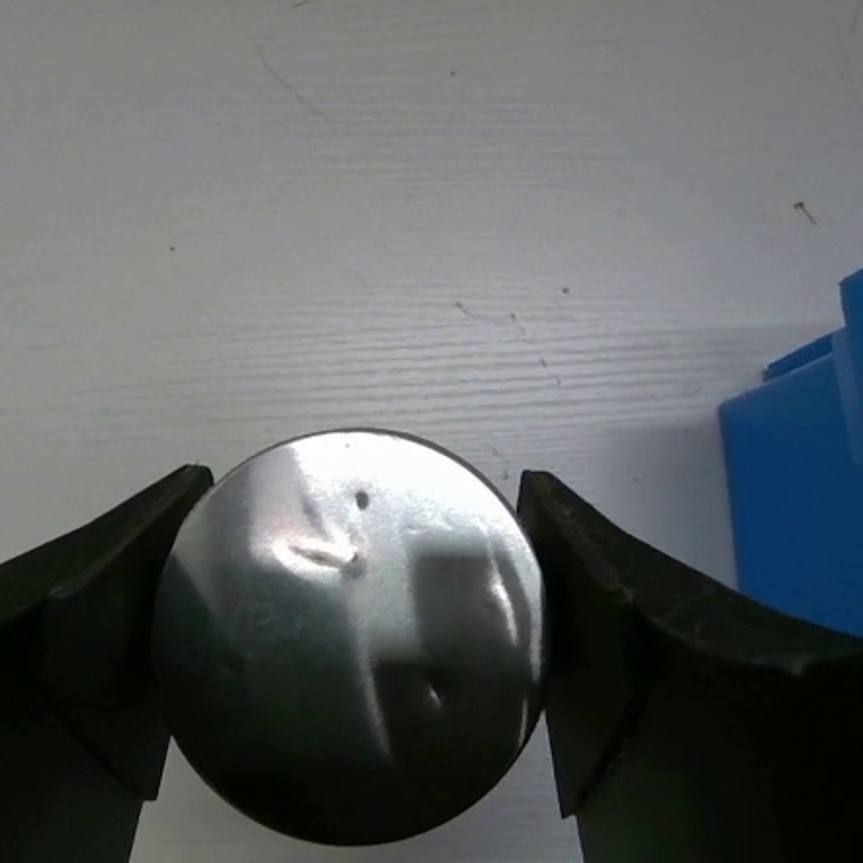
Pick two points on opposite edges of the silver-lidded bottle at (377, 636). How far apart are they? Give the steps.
Physical size ≈ 5.5 cm
Endpoints: (151, 636), (546, 636)
Apparent size = 546 - 151 = 395 px
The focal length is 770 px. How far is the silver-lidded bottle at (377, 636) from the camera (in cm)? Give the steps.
Depth = focal length × physical size / apparent size = 770 × 5.5 / 395 = 10.7 cm
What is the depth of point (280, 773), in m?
0.102
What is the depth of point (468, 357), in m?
0.263
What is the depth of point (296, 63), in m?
0.282
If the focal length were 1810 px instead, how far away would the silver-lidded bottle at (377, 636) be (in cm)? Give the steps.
Depth = focal length × physical size / apparent size = 1810 × 5.5 / 395 = 25.2 cm
